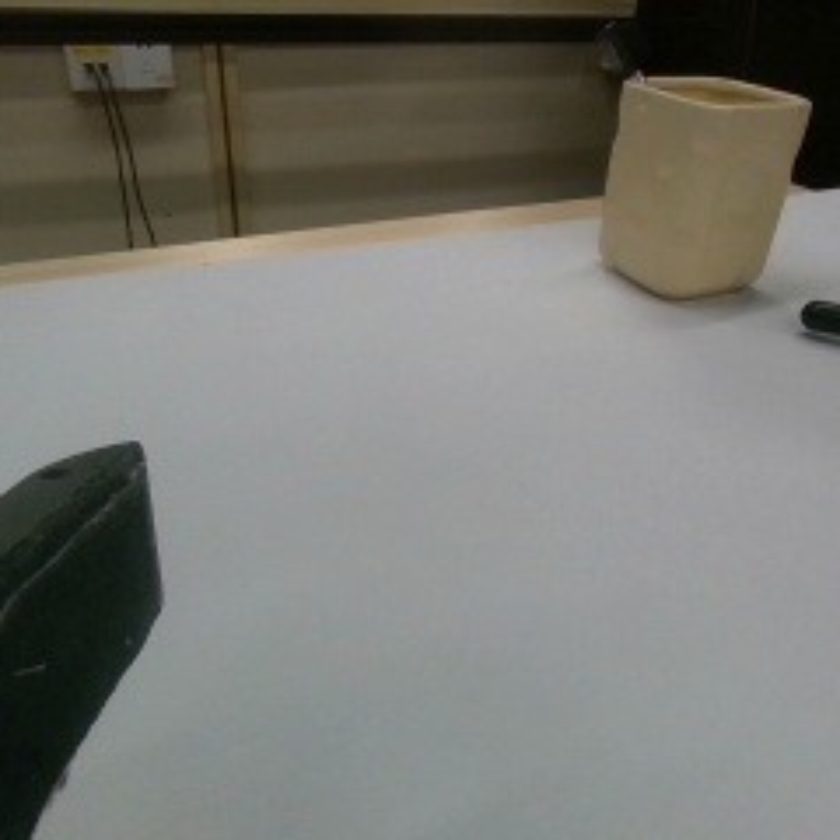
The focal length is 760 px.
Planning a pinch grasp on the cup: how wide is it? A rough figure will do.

Roughly 4 in.

